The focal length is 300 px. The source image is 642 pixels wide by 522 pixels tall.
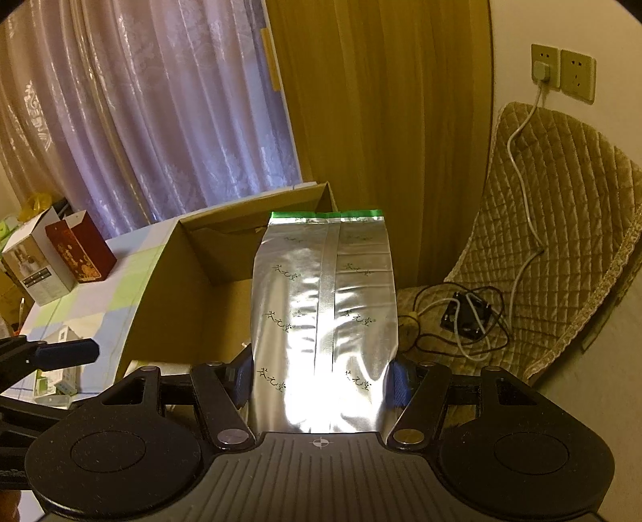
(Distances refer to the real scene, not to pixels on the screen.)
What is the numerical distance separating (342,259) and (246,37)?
1374mm

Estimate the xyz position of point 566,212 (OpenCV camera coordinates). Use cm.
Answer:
(42.7, -11.3, 38.2)

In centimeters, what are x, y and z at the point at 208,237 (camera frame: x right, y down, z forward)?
(-15.3, -5.5, 38.9)

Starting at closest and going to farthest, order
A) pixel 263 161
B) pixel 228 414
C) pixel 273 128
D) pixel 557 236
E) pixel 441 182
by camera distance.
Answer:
pixel 228 414
pixel 557 236
pixel 441 182
pixel 273 128
pixel 263 161

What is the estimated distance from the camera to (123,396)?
0.224ft

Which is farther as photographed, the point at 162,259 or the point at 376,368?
the point at 162,259

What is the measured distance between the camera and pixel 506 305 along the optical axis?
602mm

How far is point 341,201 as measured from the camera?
2.326 feet

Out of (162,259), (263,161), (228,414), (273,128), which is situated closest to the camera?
(228,414)

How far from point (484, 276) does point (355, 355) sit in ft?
2.308

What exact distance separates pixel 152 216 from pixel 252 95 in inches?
33.51

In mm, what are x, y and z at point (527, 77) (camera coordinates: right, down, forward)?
(432, -419, 407)

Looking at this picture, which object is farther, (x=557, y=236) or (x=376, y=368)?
(x=557, y=236)

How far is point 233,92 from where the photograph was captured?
3.781ft

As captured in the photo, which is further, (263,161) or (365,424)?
(263,161)

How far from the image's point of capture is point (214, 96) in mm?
1153

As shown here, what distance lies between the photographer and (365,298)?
5.05 inches

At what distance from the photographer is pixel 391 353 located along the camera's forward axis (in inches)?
4.41

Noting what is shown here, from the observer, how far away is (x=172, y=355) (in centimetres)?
29.4

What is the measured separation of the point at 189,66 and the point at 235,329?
4.313 ft

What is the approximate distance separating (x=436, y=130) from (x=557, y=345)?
0.534 m

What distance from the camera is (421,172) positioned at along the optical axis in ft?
2.238

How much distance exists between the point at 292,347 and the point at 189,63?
1471mm
